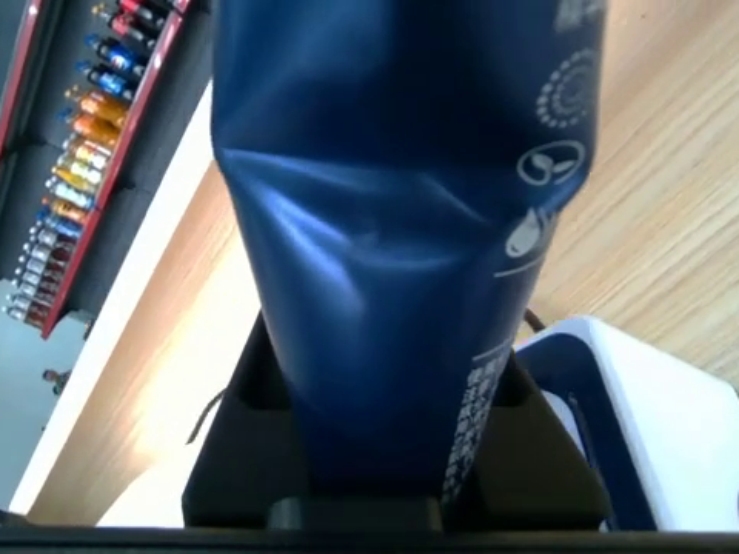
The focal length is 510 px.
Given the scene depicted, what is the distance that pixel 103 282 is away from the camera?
78.84 inches

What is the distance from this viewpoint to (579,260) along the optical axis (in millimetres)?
251

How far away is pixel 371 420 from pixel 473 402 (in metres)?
0.013

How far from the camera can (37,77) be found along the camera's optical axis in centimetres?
166.5

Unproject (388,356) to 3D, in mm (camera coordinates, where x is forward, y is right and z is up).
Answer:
(56, 2, -9)

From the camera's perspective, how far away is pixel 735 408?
154mm

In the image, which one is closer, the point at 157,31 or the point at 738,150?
the point at 738,150

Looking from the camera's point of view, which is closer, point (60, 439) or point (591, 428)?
point (591, 428)

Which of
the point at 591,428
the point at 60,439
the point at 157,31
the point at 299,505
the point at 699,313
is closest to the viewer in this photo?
the point at 299,505

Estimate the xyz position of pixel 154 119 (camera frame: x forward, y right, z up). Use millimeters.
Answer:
(1731, -758, 558)

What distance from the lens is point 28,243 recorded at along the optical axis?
1.868m

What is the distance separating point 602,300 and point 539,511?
0.182m

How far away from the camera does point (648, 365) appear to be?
13.5 centimetres

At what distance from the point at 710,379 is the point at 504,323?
0.427ft

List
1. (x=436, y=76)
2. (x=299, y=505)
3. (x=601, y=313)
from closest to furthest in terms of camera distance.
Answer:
1. (x=436, y=76)
2. (x=299, y=505)
3. (x=601, y=313)

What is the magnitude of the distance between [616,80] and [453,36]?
281 mm

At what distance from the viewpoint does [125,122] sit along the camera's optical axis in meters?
1.699

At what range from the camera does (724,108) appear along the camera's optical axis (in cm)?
21.6

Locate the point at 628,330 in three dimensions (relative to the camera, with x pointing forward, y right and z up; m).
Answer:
(0.213, 0.104, -0.021)

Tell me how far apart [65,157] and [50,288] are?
55.7cm

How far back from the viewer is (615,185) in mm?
252

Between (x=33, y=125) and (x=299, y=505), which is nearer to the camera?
(x=299, y=505)

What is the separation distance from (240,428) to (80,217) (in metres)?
2.041
